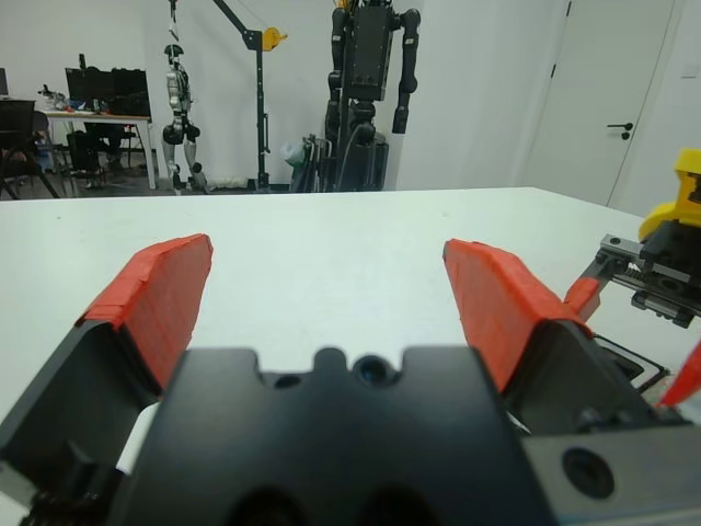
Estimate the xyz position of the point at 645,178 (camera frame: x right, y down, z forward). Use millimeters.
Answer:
(1956, -604, 1993)

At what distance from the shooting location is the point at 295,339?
9.57 inches

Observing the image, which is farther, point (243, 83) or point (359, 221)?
point (243, 83)

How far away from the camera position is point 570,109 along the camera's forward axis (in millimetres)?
2449

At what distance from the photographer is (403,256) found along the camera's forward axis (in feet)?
1.356

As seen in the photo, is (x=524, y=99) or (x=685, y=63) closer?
(x=685, y=63)

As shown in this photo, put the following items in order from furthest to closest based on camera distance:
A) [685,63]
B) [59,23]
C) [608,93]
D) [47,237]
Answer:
[59,23], [608,93], [685,63], [47,237]

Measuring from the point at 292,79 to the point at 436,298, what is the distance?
10.558 feet

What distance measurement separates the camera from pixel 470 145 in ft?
9.064

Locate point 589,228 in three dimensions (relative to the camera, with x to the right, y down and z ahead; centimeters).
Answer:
(49.6, -9.0, 62.4)

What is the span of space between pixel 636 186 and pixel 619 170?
6.52 inches

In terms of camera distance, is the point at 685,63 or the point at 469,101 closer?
the point at 685,63

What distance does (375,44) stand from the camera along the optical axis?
199.1 centimetres

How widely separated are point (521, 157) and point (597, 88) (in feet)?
2.319

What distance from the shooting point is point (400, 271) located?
0.373 metres

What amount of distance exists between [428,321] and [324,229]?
0.254 metres

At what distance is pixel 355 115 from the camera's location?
215.9 centimetres

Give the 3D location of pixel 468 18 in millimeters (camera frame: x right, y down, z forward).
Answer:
(1009, -1876, 2372)

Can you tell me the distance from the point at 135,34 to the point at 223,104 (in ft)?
3.784

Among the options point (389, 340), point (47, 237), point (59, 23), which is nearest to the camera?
point (389, 340)

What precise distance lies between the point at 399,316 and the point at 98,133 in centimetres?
412.6

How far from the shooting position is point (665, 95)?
1.847 meters

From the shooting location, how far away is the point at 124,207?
50.8 cm
